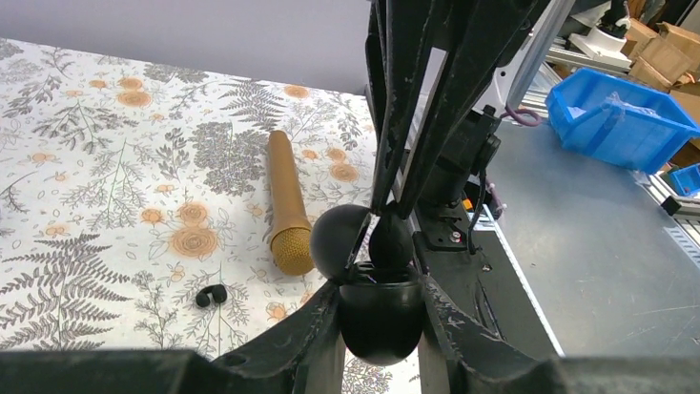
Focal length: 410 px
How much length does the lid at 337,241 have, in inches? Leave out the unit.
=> 0.8
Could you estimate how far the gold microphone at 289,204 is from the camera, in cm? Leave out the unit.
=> 43.8
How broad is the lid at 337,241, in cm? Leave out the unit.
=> 1.2
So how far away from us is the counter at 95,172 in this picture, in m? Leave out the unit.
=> 0.446
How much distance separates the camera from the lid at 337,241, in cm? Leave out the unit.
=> 10.9
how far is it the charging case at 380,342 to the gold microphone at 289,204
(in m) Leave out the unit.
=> 0.352
